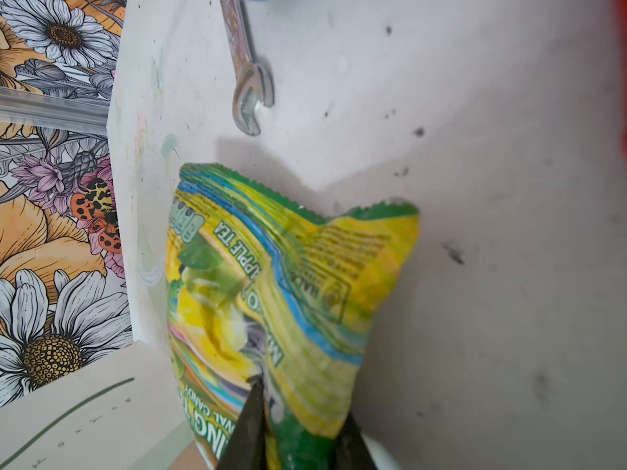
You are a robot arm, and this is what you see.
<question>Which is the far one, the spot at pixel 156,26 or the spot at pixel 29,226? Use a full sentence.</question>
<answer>Between the spot at pixel 156,26 and the spot at pixel 29,226, the greater distance from the camera belongs to the spot at pixel 29,226.</answer>
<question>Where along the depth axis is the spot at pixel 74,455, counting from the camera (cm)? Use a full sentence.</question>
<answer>The camera is separated from the spot at pixel 74,455 by 13.8 cm.</answer>
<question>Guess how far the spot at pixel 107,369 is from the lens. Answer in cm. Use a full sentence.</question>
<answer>Seen from the camera, the spot at pixel 107,369 lies at a depth of 19.8 cm.</answer>
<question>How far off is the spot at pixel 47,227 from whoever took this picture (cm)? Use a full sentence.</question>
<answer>The distance from the camera to the spot at pixel 47,227 comes out to 47.5 cm.</answer>
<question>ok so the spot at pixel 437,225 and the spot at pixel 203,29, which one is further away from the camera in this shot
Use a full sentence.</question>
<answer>Of the spot at pixel 437,225 and the spot at pixel 203,29, the more distant from the viewpoint is the spot at pixel 203,29.</answer>
